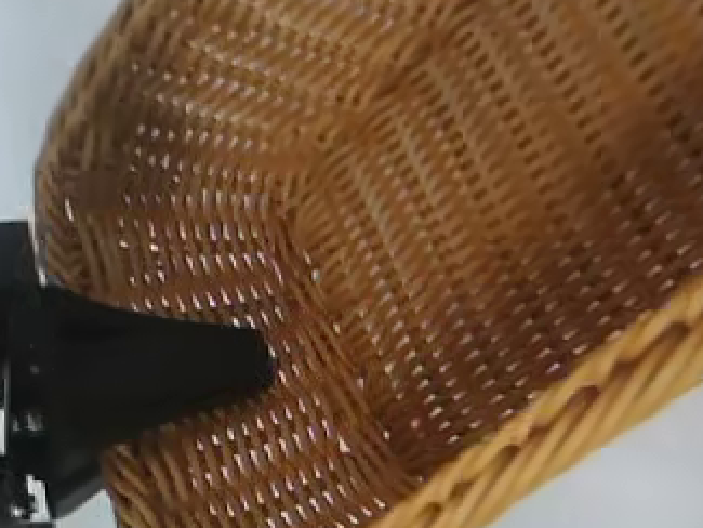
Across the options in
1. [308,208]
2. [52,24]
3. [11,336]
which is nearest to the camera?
[11,336]

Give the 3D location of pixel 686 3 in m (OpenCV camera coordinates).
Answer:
(0.096, -0.075, 0.316)

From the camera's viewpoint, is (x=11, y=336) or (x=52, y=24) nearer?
(x=11, y=336)

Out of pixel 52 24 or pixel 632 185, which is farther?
pixel 52 24

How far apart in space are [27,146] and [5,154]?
2.2cm

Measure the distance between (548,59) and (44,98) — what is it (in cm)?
30.4

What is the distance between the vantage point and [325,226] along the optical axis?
411 mm

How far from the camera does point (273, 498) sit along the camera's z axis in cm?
34.6

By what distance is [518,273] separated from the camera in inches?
14.05

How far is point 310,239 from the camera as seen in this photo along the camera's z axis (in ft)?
1.358

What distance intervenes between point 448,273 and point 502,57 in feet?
0.243

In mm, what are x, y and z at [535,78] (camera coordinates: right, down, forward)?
(59, -59, 354)

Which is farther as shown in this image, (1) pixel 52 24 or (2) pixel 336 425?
(1) pixel 52 24

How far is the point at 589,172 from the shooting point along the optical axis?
338 mm

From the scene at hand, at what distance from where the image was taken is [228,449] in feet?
1.155

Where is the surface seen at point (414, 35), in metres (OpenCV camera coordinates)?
(0.021, -0.077, 0.380)

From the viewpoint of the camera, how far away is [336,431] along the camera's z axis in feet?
1.222

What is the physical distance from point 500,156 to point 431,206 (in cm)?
3.4

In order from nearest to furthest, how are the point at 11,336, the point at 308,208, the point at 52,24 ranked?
1. the point at 11,336
2. the point at 308,208
3. the point at 52,24

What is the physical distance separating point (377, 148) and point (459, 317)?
0.231 feet

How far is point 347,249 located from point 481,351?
0.068 metres

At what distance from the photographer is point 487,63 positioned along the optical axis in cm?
36.7

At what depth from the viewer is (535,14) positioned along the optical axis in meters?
0.354
